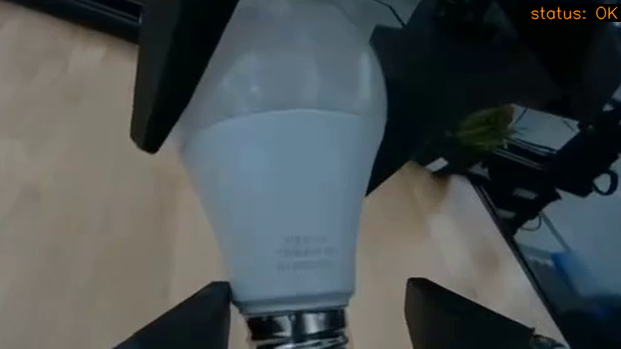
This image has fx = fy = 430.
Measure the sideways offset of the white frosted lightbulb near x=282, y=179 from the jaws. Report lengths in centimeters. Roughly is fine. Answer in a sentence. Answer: Measured left/right from the fingertips, the white frosted lightbulb near x=282, y=179 sits 1 centimeter to the left.
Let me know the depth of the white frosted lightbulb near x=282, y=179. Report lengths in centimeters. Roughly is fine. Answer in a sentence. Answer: The white frosted lightbulb near x=282, y=179 is at a depth of 10 centimeters.
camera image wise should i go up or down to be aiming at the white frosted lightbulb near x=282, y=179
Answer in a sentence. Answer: In the wrist camera frame, the gripper points at the white frosted lightbulb near x=282, y=179 by going up.
